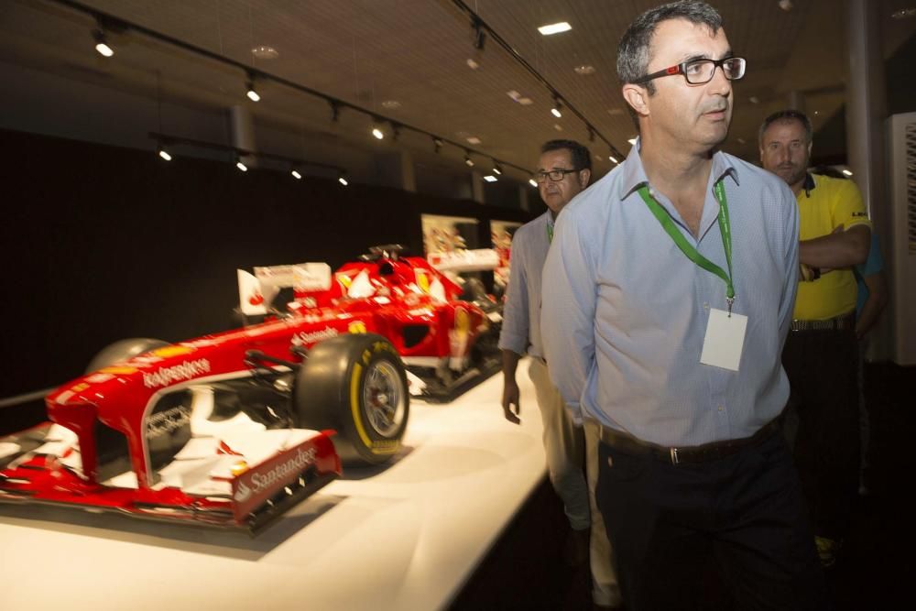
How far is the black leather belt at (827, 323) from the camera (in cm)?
249.0
